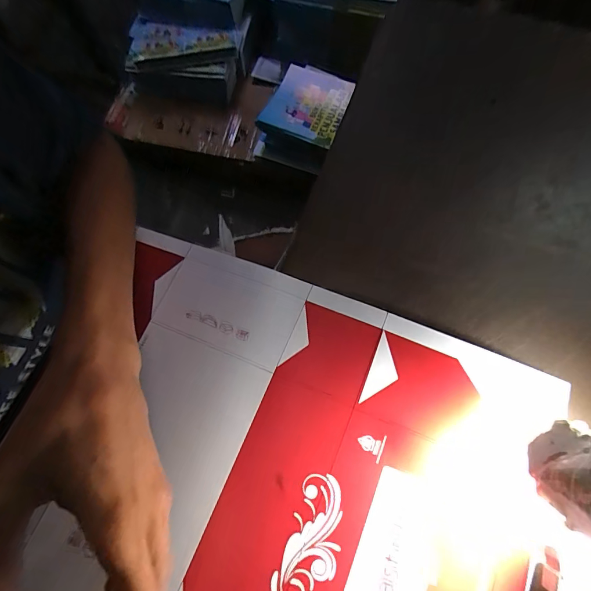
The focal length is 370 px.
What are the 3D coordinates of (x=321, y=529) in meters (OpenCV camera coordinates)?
(0.018, 0.157, 0.245)

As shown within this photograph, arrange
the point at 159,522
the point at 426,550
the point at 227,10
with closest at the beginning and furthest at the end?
1. the point at 159,522
2. the point at 426,550
3. the point at 227,10

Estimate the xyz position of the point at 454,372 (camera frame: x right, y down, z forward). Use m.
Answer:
(0.121, 0.059, 0.279)

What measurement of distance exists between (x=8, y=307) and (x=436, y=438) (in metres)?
0.311

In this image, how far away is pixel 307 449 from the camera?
0.862 feet

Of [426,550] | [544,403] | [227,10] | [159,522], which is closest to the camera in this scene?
[159,522]

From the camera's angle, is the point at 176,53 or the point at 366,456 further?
the point at 176,53

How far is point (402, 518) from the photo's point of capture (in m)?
0.245

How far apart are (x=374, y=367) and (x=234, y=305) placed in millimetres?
125

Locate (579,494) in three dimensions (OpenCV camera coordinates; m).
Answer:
(0.136, 0.095, 0.175)

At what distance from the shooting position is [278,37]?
3.668 ft

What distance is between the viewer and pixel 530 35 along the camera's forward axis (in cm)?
42.9

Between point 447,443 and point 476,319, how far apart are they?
100 mm

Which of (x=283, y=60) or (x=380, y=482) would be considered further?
(x=283, y=60)

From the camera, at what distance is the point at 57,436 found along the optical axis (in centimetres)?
17.9

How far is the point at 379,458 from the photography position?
258mm

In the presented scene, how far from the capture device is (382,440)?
0.262 meters

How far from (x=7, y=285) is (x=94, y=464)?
14.7cm

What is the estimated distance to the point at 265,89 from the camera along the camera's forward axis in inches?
47.56

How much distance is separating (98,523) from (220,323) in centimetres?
16.1

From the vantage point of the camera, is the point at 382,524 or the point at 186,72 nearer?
the point at 382,524

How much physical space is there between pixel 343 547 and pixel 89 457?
0.171 meters

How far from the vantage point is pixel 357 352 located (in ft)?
0.936
